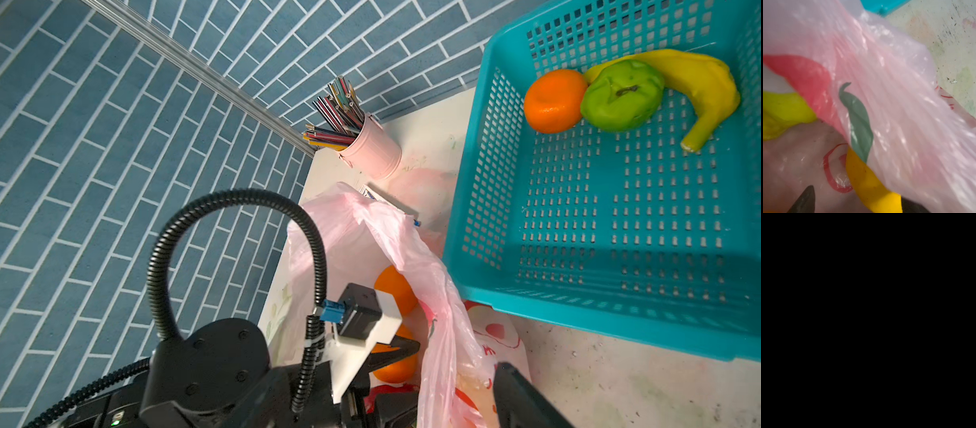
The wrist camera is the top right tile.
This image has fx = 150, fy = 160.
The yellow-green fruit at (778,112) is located 0.07 m from the end effector's fingertips.
